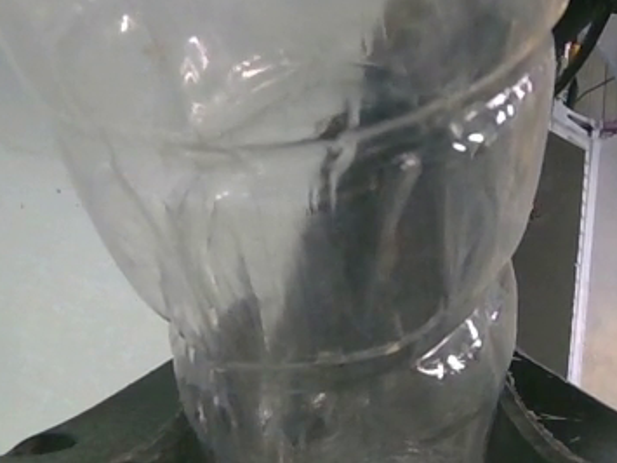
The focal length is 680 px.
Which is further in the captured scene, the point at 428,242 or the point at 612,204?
the point at 612,204

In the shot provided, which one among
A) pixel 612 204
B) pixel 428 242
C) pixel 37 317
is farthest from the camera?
pixel 612 204

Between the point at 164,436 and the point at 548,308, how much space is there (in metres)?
0.31

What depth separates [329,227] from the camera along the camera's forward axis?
0.06 meters

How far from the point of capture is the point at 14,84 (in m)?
0.29

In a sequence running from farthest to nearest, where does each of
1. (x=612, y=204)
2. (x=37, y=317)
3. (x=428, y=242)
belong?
1. (x=612, y=204)
2. (x=37, y=317)
3. (x=428, y=242)

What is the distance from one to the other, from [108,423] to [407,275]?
0.147ft

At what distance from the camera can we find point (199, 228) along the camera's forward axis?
0.06 metres

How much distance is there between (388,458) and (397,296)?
18mm

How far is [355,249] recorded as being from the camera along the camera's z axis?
6.1 cm

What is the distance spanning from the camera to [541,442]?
0.242 feet

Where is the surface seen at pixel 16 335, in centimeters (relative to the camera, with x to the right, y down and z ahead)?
(-10.3, 3.7, 25.0)

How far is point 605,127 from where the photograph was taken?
43.9 cm

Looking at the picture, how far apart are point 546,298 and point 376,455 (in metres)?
0.31

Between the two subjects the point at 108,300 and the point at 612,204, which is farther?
the point at 612,204

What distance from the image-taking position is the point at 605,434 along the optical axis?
7.5 cm

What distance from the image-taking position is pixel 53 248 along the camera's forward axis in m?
0.27

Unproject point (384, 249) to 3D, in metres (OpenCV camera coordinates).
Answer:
(0.007, 0.002, 0.061)

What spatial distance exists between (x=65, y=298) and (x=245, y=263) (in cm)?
21.8

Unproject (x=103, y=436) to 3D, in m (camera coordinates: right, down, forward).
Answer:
(-0.024, 0.024, 0.080)

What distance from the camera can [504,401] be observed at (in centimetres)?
9.1

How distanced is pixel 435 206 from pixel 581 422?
0.04 metres
